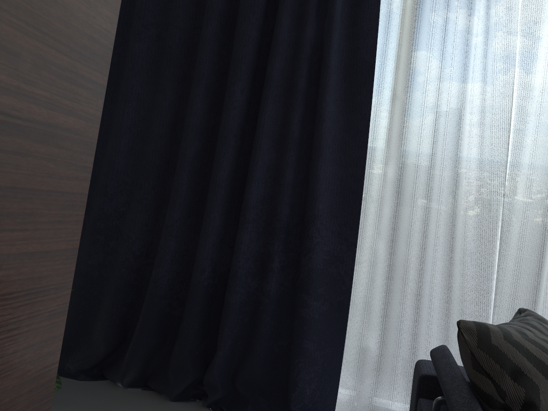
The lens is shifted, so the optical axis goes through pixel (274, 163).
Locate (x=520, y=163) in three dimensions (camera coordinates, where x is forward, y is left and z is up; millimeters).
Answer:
(2049, -1071, -1)

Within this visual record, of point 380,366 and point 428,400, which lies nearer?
point 428,400

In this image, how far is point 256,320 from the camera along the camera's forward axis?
2.16m

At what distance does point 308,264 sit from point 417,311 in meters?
0.51

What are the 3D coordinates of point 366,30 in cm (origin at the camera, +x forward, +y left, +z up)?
(220, -43, 62)

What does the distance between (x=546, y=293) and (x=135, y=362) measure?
1.85 m

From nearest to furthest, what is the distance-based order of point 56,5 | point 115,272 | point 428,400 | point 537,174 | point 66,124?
1. point 56,5
2. point 66,124
3. point 428,400
4. point 537,174
5. point 115,272

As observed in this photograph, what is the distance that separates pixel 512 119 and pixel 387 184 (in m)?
0.61

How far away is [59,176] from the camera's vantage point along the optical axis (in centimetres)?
99

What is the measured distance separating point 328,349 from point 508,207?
100 centimetres

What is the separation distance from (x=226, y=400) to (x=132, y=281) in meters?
0.71

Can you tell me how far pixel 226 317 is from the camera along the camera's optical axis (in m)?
2.13

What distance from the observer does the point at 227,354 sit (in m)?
2.15

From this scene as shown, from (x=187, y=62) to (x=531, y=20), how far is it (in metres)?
1.62

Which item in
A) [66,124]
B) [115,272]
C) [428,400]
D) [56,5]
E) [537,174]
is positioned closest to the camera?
[56,5]

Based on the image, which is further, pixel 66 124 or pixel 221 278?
pixel 221 278

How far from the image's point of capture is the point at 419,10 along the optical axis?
2180 mm

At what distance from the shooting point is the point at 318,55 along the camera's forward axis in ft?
7.51

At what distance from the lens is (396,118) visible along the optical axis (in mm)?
2198

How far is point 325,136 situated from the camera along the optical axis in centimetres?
216

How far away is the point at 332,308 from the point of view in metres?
2.10

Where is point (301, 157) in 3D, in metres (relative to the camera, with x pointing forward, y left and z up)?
(2.25, -0.13, 0.03)

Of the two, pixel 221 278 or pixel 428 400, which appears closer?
pixel 428 400
